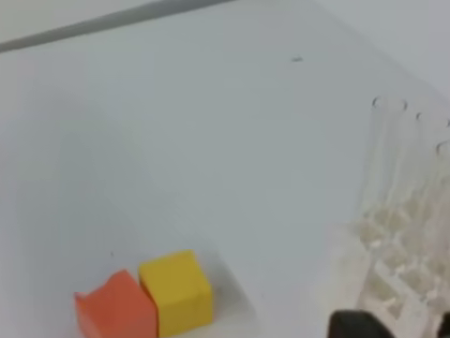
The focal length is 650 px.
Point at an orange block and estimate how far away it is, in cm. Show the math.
Position in the image: (117, 316)
Edge pixels: (83, 335), (149, 299)
Apparent size = √((149 − 83)² + (335 − 299)²) = 75 px
Physical size ≈ 4.6 cm
Distance from the camera = focal length × physical size ÷ apparent size = 650 × 4.6 ÷ 75 = 39.9 cm
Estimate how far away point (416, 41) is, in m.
0.59
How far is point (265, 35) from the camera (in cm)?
66.2
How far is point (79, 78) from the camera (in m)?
0.60
